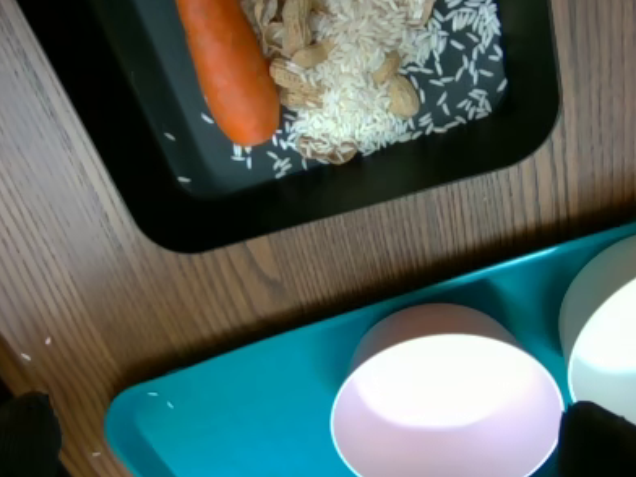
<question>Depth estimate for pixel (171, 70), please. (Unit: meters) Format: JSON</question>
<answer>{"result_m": 0.242}</answer>
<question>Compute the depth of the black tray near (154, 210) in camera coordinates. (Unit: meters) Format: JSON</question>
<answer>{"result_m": 0.247}</answer>
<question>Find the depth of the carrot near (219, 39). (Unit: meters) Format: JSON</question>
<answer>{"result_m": 0.211}</answer>
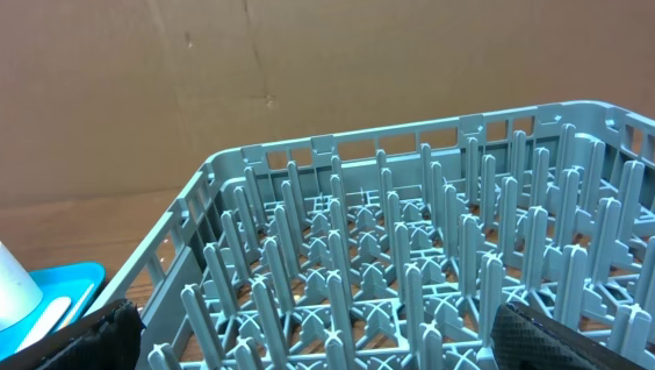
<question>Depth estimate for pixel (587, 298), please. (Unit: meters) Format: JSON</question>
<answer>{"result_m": 0.309}</answer>
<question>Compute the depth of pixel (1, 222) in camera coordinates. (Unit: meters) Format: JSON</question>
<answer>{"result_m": 0.660}</answer>
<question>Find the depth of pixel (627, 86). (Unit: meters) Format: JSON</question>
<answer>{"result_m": 0.548}</answer>
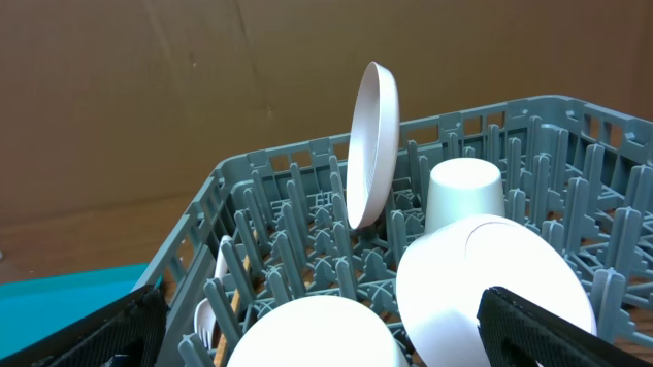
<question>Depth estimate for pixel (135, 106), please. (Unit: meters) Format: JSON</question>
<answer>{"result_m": 0.597}</answer>
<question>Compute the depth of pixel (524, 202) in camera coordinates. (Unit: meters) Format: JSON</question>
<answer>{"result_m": 0.287}</answer>
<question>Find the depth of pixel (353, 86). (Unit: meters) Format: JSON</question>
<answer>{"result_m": 0.564}</answer>
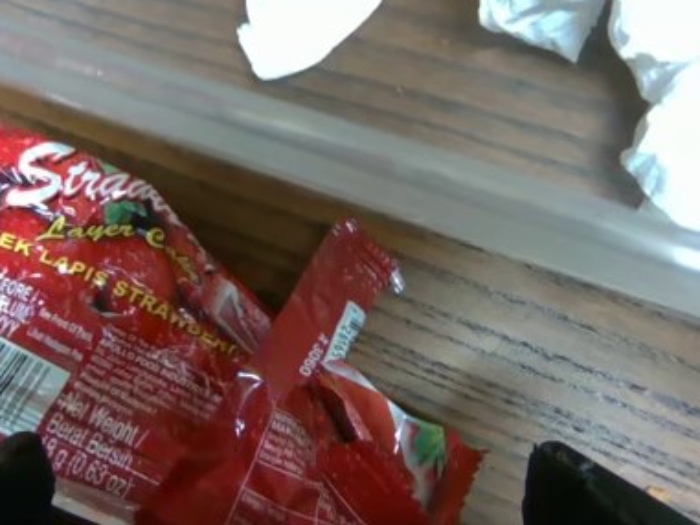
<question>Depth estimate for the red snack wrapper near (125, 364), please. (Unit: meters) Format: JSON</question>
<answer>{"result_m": 0.125}</answer>
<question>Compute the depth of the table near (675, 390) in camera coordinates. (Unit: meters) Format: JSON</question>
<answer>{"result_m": 0.134}</answer>
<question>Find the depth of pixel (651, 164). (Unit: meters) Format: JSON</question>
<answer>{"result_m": 0.123}</answer>
